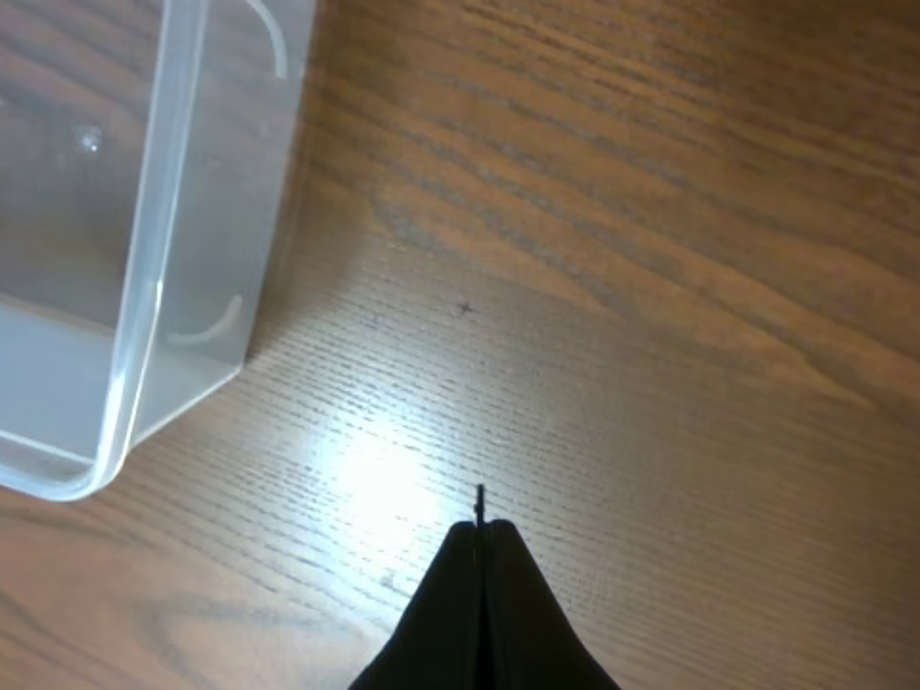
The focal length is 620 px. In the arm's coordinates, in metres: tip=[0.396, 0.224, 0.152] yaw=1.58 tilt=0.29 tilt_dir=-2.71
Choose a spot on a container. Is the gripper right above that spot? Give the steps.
Container: at (160, 211)
Where the gripper would land: (529, 362)
Error right in the image ≈ -0.089 m
Error up in the image ≈ 0.057 m
Image right, in the arm's axes = (cos(yaw), sin(yaw)) = (cos(1.58), sin(1.58)) = (-0.009, 1.000)
Image up, in the arm's axes = (-sin(yaw), cos(yaw)) = (-1.000, -0.009)
Move = error right × image right + error up × image up = -0.089 × (-0.009, 1.000) + 0.057 × (-1.000, -0.009) = (-0.056, -0.090) m
Target = tip + move = (0.396, 0.224) + (-0.056, -0.090) = (0.340, 0.134) m
Length of the move = √((-0.056)² + (-0.090)²) = 0.106 m
Lined up (within 0.02 m)? 0.106 ≥ 0.02, so no
